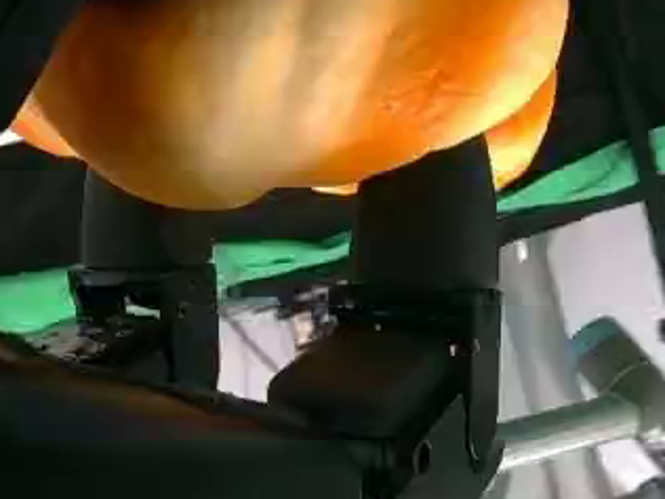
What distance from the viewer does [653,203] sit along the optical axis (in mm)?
785

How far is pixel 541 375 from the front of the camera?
1749 mm

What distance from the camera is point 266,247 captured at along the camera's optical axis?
0.834 meters

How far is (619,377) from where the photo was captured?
1.434 meters

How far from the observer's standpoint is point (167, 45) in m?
0.088

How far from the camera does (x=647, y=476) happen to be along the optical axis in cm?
160.8

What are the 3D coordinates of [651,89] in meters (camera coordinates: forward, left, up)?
(0.798, -0.313, 0.158)

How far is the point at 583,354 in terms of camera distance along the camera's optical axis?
1.497m

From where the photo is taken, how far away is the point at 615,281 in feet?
6.251

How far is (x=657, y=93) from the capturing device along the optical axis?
79.6 centimetres
